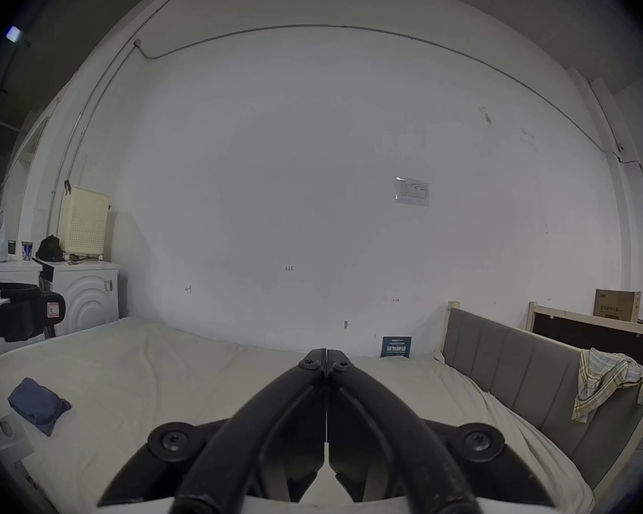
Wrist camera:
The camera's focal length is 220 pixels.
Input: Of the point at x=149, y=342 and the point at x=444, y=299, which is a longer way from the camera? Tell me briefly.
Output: It's the point at x=444, y=299.
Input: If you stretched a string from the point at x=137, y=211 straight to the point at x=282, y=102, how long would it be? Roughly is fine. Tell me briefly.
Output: Straight line: 131 cm.
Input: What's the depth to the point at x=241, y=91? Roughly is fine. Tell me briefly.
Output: Maybe 124 cm.
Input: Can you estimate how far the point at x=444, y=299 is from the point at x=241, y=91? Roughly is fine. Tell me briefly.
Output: The distance is about 198 cm.
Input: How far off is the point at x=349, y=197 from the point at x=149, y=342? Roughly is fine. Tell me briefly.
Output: Around 134 cm.
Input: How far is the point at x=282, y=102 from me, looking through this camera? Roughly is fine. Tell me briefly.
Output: Looks like 123 cm.
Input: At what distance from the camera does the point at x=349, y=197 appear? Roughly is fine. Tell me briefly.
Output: Its depth is about 120 cm.
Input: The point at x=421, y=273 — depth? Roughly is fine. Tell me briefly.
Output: That's 118 cm.
